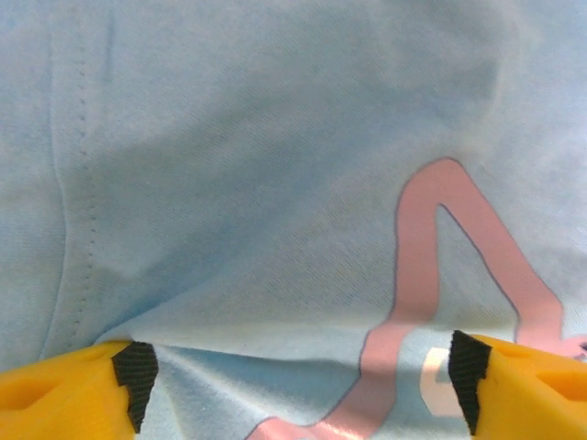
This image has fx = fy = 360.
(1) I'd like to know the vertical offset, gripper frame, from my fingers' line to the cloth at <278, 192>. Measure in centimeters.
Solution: up by 3.7
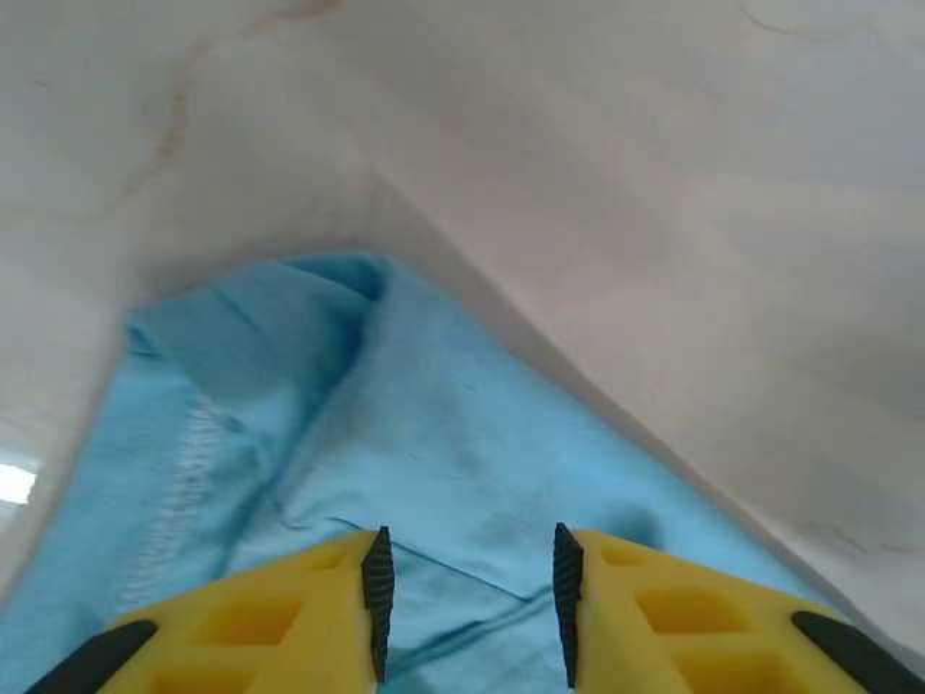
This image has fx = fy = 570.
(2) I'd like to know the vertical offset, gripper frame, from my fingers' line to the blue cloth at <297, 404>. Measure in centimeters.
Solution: up by 1.6
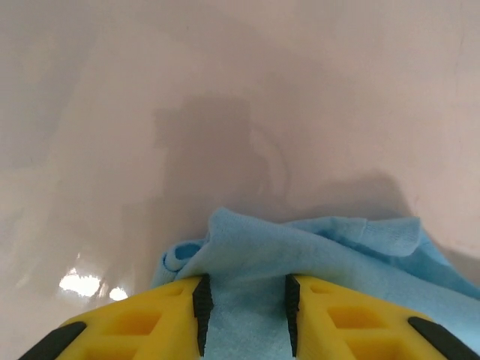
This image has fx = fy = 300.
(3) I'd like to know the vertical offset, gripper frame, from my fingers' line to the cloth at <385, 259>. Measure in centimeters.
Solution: up by 0.8
